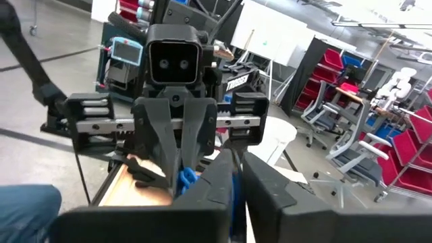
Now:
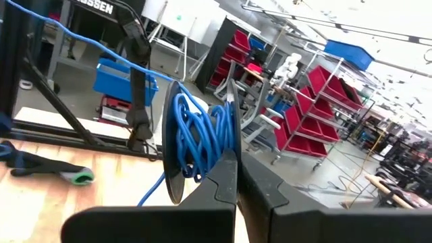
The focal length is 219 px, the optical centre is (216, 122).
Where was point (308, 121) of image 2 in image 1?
[429, 151]
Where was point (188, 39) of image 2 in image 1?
[273, 62]
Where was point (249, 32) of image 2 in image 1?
[342, 49]
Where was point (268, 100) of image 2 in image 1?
[369, 124]
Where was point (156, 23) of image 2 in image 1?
[243, 51]
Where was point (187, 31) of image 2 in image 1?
[273, 55]
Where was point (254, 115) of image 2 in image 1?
[352, 142]
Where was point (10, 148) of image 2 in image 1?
[135, 163]
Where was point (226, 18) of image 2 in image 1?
[314, 38]
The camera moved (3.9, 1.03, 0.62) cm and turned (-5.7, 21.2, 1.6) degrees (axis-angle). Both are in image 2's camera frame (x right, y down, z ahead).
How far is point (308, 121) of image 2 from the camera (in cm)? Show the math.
Match in image 1: (429, 151)
Lens distortion: small
Corrected for the turn = (429, 151) rotated by (5.7, -21.2, -1.6) degrees = (309, 121)
Shift in x = 309 − 308 = 1 px, too small to triangulate
Estimated depth ≈ 330.4 cm
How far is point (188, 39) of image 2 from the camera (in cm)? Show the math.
Match in image 1: (273, 62)
Lens distortion: small
Corrected for the turn = (273, 62) rotated by (5.7, -21.2, -1.6) degrees = (189, 39)
Shift in x = 189 − 188 = 1 px, too small to triangulate
Estimated depth ≈ 499.4 cm
